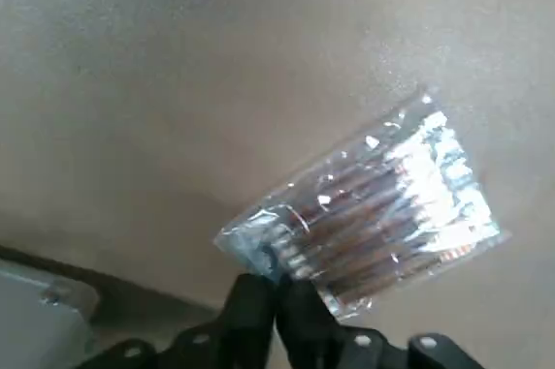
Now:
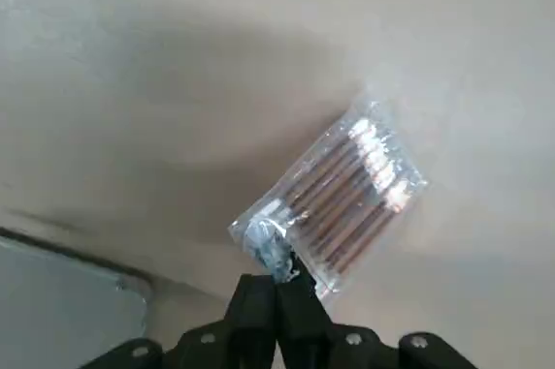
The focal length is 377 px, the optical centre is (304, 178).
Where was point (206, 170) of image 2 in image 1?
[172, 127]
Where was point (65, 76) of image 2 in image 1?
out of view
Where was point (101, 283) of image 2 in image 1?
[22, 291]
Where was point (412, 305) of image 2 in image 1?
[464, 317]
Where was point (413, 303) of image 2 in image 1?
[466, 315]
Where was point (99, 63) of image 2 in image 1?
out of view
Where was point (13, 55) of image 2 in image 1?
out of view
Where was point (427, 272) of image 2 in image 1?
[489, 274]
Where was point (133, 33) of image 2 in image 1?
out of view
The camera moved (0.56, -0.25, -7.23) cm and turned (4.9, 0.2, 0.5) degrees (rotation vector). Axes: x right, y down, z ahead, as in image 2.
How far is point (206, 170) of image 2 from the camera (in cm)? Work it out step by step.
In image 1: (172, 127)
Lens distortion: small
With the camera's turn undone = (172, 127) rotated by (-4.9, -0.2, -0.5) degrees = (171, 161)
Disparity in x = 171 - 206 = -35 px
Pixels from centre = 171 - 304 = -133 px
Depth = (focal length * move right - pixels from centre * move ahead) / disparity = (377 * 0.56 - (-133) * (-7.23)) / (-35) = (211.12 - 961.59) / (-35) = -750.47 / (-35) = 21.4 cm
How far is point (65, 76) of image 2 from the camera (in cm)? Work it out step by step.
In image 1: out of view, so can't triangulate
Depth by eye: about 20.2 cm
